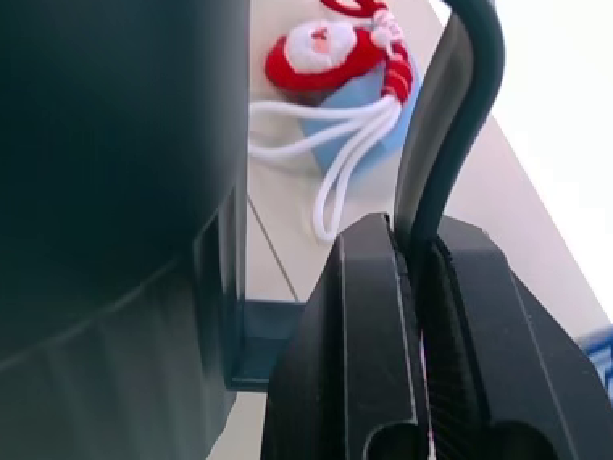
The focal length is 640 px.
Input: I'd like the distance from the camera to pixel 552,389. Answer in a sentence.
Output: Seen from the camera, pixel 552,389 lies at a depth of 6.0 cm.
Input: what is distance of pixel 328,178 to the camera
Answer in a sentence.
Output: Seen from the camera, pixel 328,178 lies at a depth of 38.2 cm.
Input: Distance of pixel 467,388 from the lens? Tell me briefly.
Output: Judging by eye, pixel 467,388 is 6.2 cm from the camera.
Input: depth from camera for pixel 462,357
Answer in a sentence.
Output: The estimated depth of pixel 462,357 from the camera is 6.4 cm.
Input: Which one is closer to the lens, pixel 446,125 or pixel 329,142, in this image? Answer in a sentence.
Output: Comparing pixel 446,125 and pixel 329,142, the smaller distance from the camera belongs to pixel 446,125.
